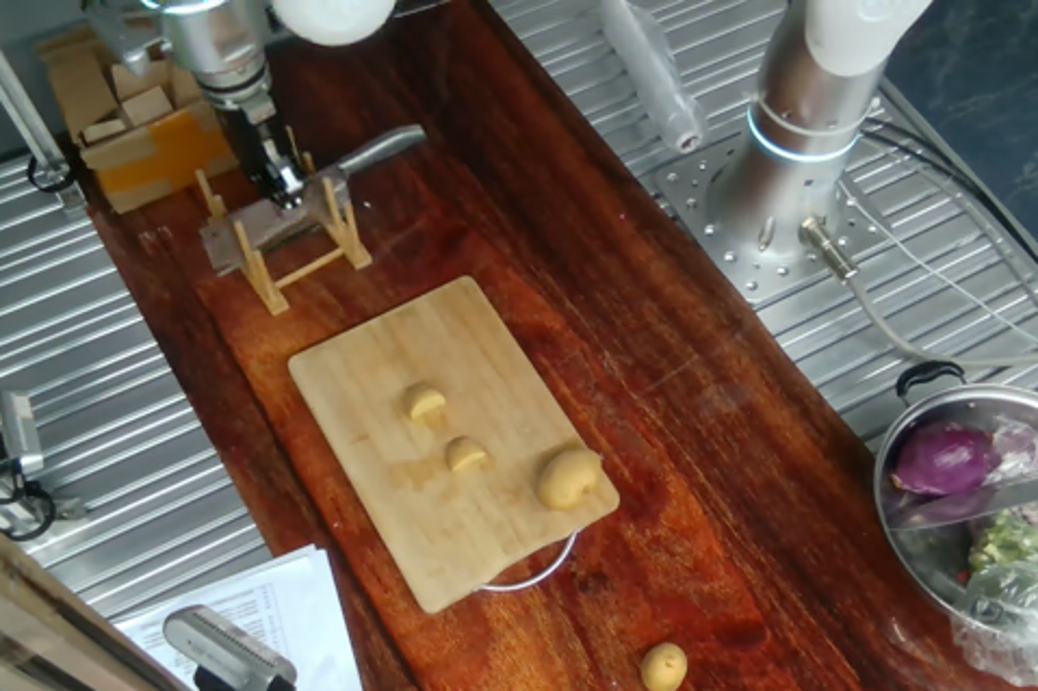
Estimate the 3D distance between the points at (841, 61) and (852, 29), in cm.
4.4
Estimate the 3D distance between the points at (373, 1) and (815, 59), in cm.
43.6
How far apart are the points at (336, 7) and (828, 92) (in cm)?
49.6
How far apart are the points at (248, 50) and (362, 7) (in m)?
0.19
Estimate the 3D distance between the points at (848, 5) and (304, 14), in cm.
47.2
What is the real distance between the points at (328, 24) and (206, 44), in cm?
16.9
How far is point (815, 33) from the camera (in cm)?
93.2
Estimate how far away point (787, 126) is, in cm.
104.9
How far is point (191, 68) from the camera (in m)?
0.90
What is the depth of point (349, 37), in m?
0.79
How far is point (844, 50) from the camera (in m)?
0.94
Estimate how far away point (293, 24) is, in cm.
76.5
